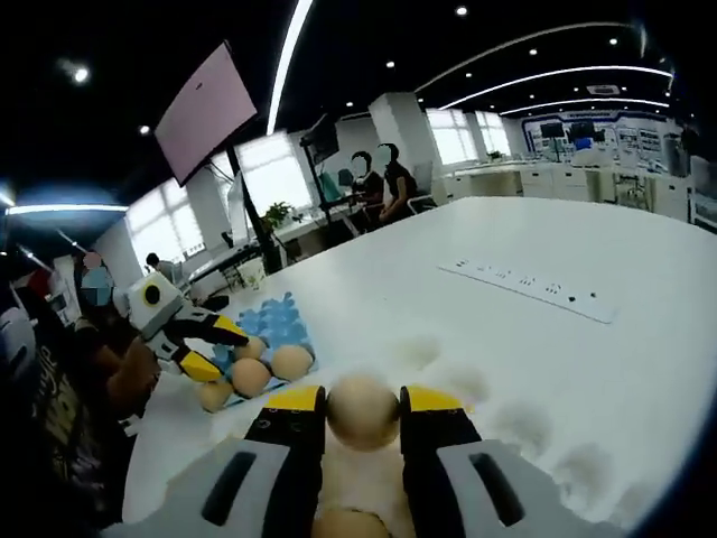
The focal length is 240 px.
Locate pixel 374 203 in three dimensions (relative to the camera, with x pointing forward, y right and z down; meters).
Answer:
(2.469, 0.135, -0.805)

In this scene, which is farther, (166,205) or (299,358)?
(166,205)

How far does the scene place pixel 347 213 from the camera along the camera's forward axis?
2.238 m

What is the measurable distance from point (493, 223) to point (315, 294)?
1.517 ft

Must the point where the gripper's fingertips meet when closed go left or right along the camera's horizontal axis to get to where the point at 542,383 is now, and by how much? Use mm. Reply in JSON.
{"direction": "right", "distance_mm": 131}

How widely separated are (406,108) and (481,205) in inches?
159.89

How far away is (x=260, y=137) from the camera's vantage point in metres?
3.782

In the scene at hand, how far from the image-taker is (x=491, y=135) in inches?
211.24

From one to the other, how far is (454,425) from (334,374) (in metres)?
0.132

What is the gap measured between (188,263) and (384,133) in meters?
4.597

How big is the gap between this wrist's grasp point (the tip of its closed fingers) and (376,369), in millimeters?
54

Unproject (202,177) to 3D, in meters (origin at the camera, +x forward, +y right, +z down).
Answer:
(3.553, -3.137, -1.966)

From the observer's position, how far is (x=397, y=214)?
2253 mm

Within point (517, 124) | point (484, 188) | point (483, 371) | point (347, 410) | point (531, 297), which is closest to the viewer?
point (347, 410)

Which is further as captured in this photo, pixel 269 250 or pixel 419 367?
pixel 269 250

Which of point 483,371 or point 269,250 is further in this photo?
point 269,250

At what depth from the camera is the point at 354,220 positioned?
239.3 centimetres

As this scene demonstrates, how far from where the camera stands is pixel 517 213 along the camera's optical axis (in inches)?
21.79

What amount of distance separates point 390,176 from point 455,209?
1.485 m

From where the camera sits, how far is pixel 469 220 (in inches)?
24.41

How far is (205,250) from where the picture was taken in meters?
3.880

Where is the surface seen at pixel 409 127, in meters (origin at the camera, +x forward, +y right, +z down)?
(3.667, 0.871, -2.781)

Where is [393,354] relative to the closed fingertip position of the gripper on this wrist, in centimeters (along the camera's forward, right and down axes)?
(6.2, 1.5, 0.9)

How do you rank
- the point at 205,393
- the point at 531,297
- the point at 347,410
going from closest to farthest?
1. the point at 347,410
2. the point at 205,393
3. the point at 531,297

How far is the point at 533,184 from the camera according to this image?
6.185 ft

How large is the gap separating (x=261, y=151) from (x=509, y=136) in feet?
23.095

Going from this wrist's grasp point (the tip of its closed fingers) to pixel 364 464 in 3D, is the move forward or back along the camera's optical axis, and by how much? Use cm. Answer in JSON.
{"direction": "back", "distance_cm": 2.7}
